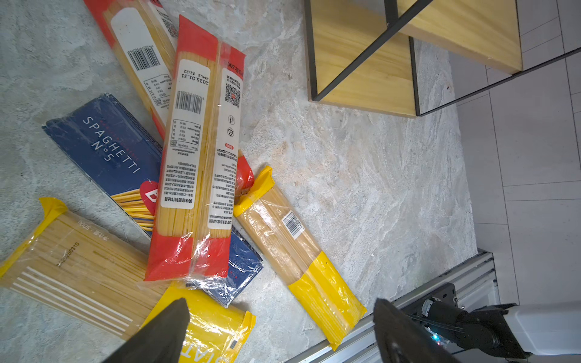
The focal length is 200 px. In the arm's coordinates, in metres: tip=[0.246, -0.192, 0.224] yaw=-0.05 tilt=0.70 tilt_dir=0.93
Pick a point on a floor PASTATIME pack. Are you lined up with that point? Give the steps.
Floor PASTATIME pack: pixel (78, 277)
Going straight down, the gripper lands at: (224, 246)
Offset right in the picture ≈ -0.141 m
Offset up in the picture ≈ -0.022 m
Picture right, in the arm's axes = (cos(yaw), sin(yaw)) = (cos(-0.05), sin(-0.05)) = (0.999, -0.050)
Picture up, in the arm's axes = (-sin(yaw), cos(yaw)) = (0.050, 0.999)
Move = offset right · picture right + offset up · picture up = -0.141 · (0.999, -0.050) + (-0.022) · (0.050, 0.999) = (-0.142, -0.015) m
Target = tip + move = (0.246, -0.192) + (-0.142, -0.015) = (0.104, -0.207) m
Length of the move = √((-0.142)² + (-0.015)²) = 0.143 m
Lined up (within 0.02 m)? 0.143 ≥ 0.02, so no
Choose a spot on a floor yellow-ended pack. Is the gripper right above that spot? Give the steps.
Floor yellow-ended pack: pixel (298, 252)
Going straight down, the gripper lands at: (224, 246)
Offset right in the picture ≈ 0.116 m
Offset up in the picture ≈ -0.019 m
Picture right, in the arm's axes = (cos(yaw), sin(yaw)) = (cos(-0.05), sin(-0.05)) = (0.999, -0.050)
Picture up, in the arm's axes = (-sin(yaw), cos(yaw)) = (0.050, 0.999)
Move = offset right · picture right + offset up · picture up = 0.116 · (0.999, -0.050) + (-0.019) · (0.050, 0.999) = (0.115, -0.025) m
Target = tip + move = (0.246, -0.192) + (0.115, -0.025) = (0.361, -0.217) m
Length of the move = √(0.115² + (-0.025)²) = 0.118 m
Lined up (within 0.02 m)? 0.118 ≥ 0.02, so no
